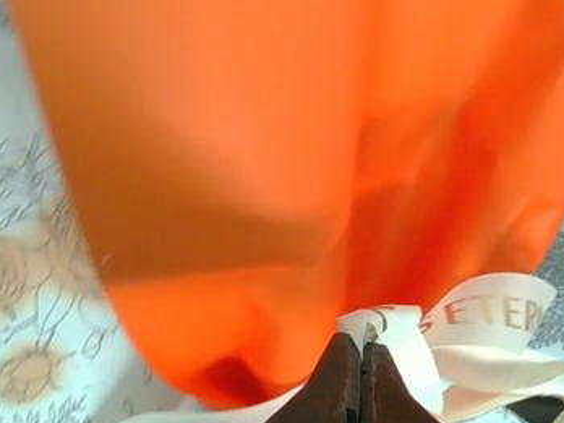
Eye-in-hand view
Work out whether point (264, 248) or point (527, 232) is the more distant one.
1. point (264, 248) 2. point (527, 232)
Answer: 2.
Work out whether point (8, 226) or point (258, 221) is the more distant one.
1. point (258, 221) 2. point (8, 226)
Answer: 2.
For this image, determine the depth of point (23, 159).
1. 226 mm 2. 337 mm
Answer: 1.
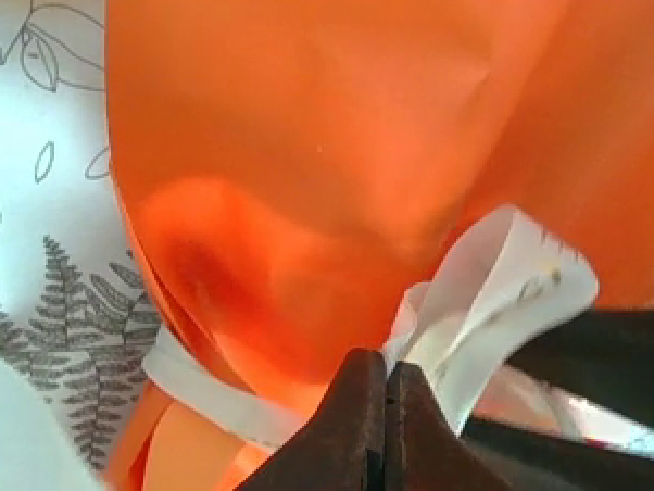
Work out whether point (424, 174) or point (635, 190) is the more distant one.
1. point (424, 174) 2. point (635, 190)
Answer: 2.
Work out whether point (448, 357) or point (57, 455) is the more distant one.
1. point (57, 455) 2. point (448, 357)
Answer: 1.
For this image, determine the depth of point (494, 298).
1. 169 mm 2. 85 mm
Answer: 1.
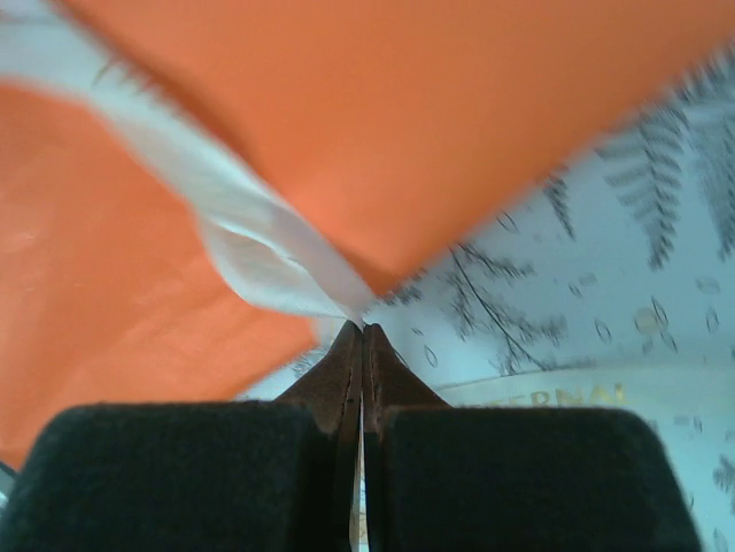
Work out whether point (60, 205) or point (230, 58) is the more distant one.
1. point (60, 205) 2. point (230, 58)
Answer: 1.
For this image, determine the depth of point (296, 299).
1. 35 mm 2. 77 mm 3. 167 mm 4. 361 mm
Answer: 3.
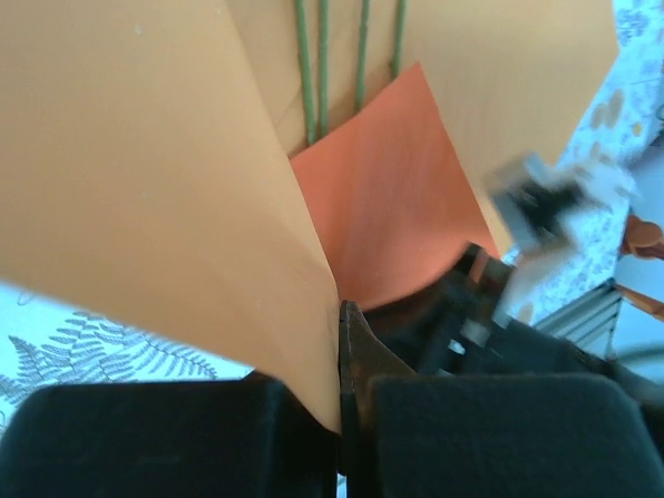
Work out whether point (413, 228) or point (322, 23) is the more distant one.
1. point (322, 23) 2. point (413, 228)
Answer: 2.
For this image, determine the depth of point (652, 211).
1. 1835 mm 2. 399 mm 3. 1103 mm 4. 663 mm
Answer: 4.
